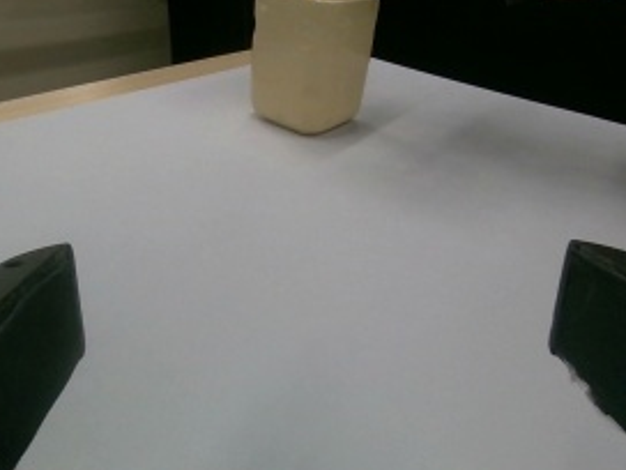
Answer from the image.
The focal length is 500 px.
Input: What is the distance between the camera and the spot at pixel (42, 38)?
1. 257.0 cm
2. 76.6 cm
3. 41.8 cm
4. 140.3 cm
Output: 4
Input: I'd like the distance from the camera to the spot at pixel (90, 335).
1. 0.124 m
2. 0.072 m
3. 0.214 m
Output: 3
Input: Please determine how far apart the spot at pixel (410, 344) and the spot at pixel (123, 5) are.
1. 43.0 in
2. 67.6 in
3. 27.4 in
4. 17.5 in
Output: 2
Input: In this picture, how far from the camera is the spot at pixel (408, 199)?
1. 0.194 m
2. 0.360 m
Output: 2
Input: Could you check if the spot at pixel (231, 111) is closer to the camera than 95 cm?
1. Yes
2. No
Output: 1
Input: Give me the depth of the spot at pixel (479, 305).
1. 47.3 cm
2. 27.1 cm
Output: 2
